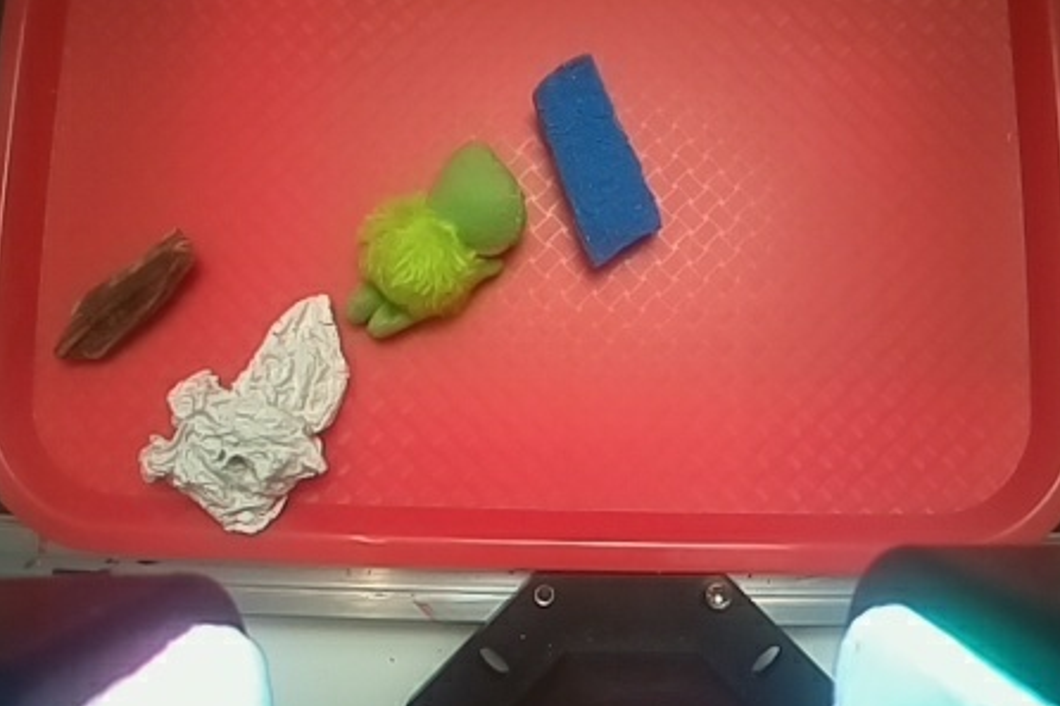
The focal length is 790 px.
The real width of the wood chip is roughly 23 mm.
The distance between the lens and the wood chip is 313 mm.
